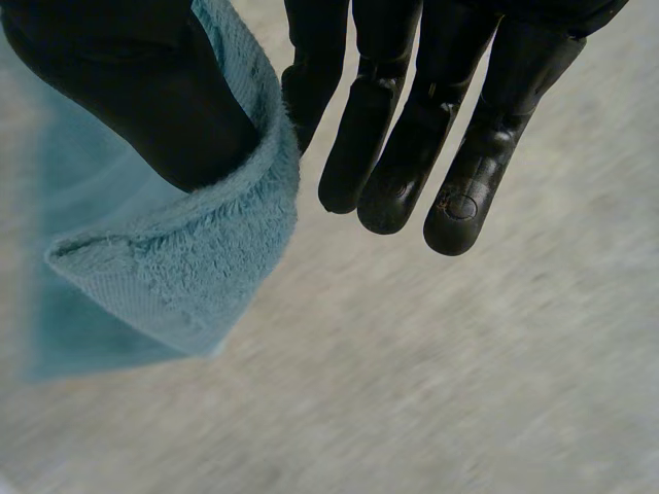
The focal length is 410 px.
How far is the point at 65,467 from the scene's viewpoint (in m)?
0.542

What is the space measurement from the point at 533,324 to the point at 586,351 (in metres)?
0.117

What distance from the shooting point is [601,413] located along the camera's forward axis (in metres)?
0.705

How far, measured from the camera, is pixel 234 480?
0.589 metres

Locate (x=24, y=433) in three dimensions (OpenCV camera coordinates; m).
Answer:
(-0.397, 0.251, 0.529)

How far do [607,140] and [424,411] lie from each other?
55.2cm

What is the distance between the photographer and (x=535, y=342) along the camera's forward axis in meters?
0.678

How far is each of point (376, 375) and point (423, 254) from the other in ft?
0.660

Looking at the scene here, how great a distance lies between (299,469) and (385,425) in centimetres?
14.7

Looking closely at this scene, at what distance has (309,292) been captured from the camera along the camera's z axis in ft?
1.982

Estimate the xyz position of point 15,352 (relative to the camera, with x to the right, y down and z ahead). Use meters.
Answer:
(-0.403, 0.142, 0.523)

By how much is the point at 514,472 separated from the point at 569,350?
0.228 metres

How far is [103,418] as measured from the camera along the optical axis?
1.803ft

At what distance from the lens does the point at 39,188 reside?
52.1cm

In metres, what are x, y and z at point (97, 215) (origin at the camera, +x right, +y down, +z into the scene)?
(-0.297, -0.037, 0.525)

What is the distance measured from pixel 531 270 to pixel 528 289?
33mm

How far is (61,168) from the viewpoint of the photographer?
20.57 inches

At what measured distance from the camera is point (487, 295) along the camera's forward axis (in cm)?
66.0
